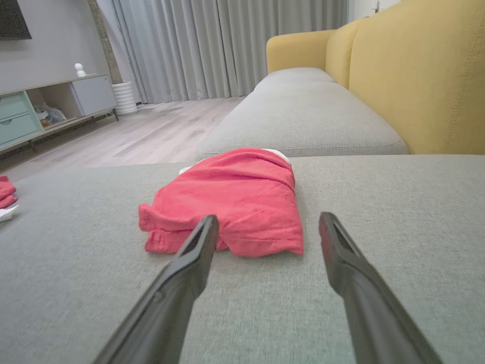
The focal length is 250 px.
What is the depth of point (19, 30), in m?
2.01
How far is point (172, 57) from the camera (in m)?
3.50
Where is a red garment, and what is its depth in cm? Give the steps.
Location: (236, 187)
Opposite edges: (139, 209), (295, 199)
Span in the image = sqrt((295 - 139)**2 + (209 - 199)**2) = 156 px
Actual span ~ 15.6 cm
Distance from the camera = focal length * actual span / span in the image = 250 * 15.6 / 156 = 25.0 cm
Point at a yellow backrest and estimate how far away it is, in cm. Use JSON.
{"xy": [470, 66], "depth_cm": 46.0}
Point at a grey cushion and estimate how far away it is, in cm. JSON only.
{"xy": [465, 224], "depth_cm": 25.5}
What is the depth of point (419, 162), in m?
0.39
